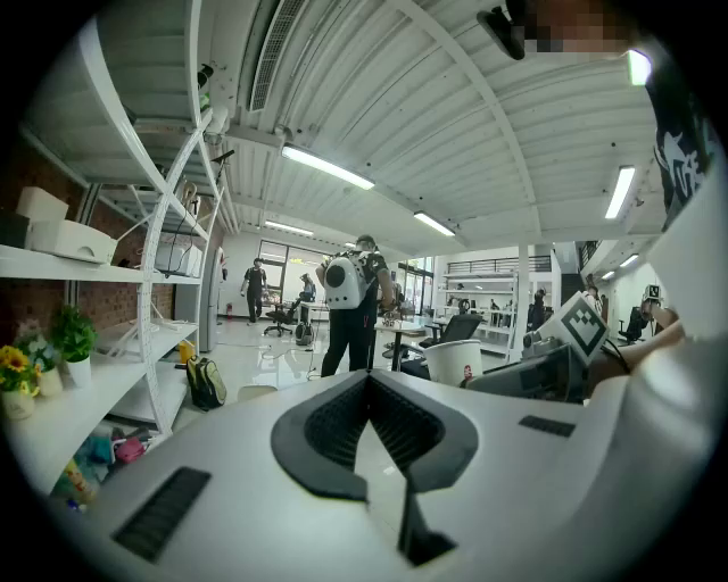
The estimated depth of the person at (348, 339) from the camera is 1.57 m.
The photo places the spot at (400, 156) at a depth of 1.90 m.
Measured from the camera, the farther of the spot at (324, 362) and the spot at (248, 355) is the spot at (248, 355).
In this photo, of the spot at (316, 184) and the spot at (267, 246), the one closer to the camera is the spot at (316, 184).
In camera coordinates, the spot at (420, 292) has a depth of 4.52 m.
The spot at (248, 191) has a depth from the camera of 2.82 m.
